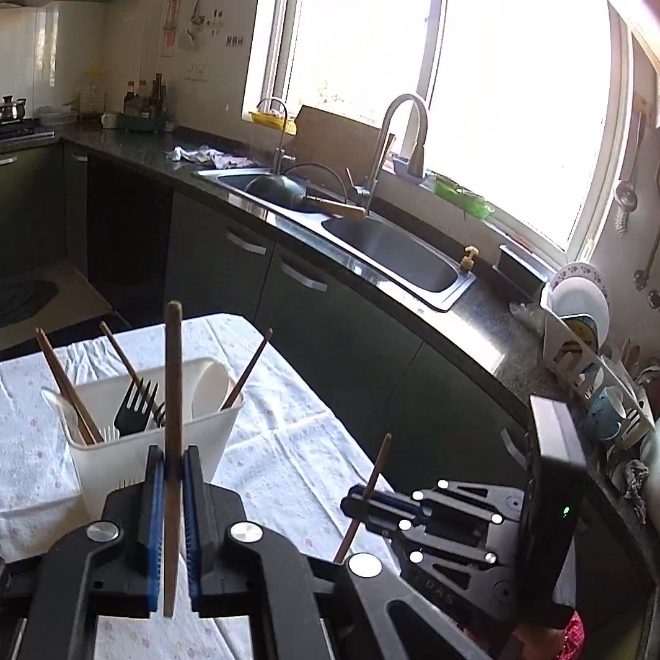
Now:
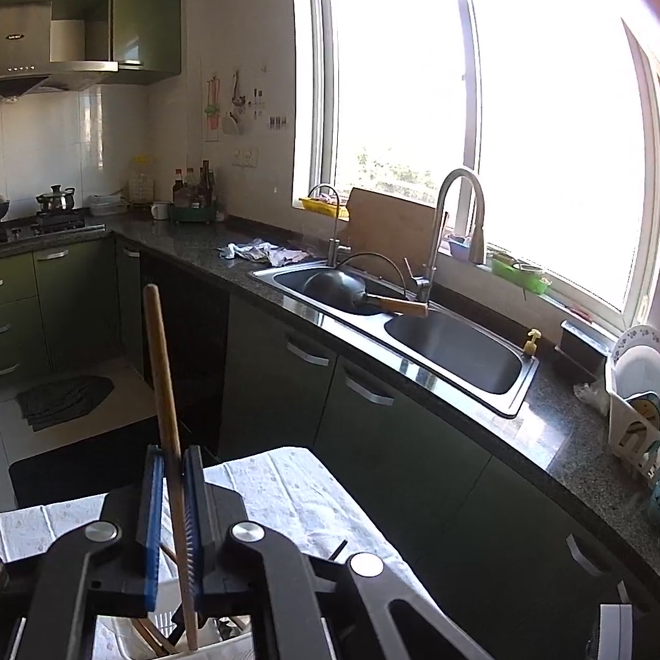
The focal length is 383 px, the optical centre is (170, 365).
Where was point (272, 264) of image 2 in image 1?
[216, 167]
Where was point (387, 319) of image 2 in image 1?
[325, 218]
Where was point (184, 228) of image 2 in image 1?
[133, 137]
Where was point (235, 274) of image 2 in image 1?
[179, 173]
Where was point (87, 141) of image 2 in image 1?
[40, 55]
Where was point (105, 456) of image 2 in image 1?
hidden
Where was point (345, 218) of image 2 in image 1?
[292, 132]
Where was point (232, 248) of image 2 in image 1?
[178, 151]
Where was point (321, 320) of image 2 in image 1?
[263, 214]
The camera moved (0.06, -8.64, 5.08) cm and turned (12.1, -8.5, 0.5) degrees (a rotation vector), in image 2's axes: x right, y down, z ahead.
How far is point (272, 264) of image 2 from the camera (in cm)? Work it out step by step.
In image 1: (216, 167)
Lens distortion: too large to triangulate
Depth by eye ≈ 116.2 cm
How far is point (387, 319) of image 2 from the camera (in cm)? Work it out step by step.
In image 1: (325, 218)
Lens distortion: too large to triangulate
Depth by eye ≈ 82.9 cm
